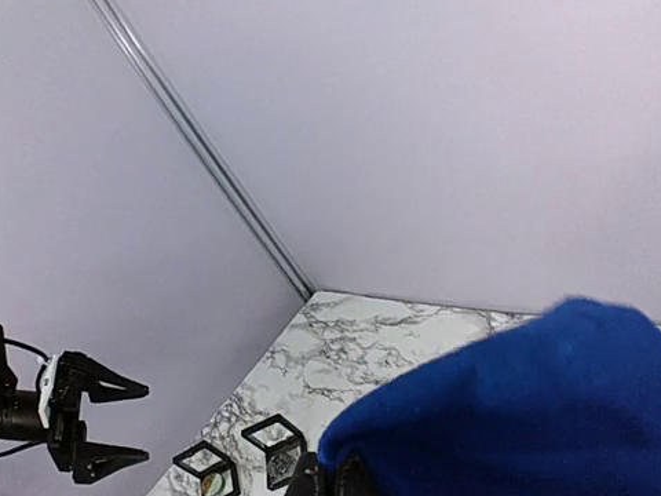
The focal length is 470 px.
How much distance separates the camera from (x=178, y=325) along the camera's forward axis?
2.735 ft

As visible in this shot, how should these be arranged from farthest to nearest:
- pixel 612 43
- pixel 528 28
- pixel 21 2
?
pixel 21 2 > pixel 528 28 > pixel 612 43

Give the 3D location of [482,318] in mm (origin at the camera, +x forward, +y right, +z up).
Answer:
(685, 231, -109)

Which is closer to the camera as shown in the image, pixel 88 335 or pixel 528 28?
pixel 528 28

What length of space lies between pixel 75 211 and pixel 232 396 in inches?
17.46

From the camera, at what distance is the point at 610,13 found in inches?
12.12

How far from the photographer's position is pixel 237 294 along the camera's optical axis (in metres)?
0.917

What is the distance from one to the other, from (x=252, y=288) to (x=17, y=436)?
594mm

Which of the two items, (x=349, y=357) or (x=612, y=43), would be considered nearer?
(x=612, y=43)

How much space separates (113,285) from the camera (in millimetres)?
750

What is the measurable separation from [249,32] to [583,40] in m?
0.418

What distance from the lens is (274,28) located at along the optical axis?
0.547 m

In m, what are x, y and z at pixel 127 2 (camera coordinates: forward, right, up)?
(0.675, -0.347, 0.418)

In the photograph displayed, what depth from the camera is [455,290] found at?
71.7cm

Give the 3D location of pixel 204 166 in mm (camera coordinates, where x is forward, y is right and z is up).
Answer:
(861, -239, 155)

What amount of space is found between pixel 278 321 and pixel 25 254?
1.734 ft

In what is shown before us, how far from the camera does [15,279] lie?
63.5 centimetres

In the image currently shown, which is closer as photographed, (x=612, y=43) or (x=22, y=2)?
(x=612, y=43)

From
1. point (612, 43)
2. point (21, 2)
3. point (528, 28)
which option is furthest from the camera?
point (21, 2)

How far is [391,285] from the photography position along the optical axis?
0.822 meters

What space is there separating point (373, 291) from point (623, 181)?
53.3 centimetres

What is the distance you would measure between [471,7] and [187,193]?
0.618 m

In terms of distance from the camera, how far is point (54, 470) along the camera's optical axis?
66.4 centimetres
